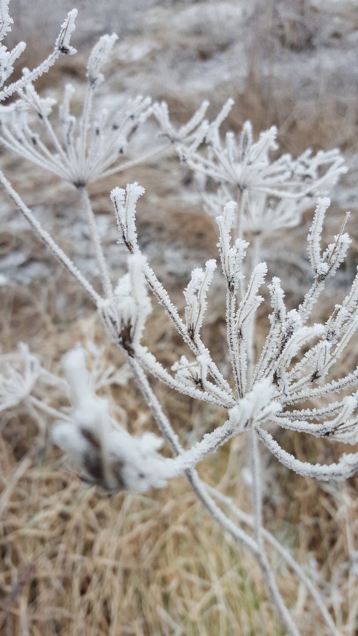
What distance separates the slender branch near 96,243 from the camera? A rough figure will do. That's 24 centimeters.
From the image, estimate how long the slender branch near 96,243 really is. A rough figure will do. Somewhere around 4 centimeters.
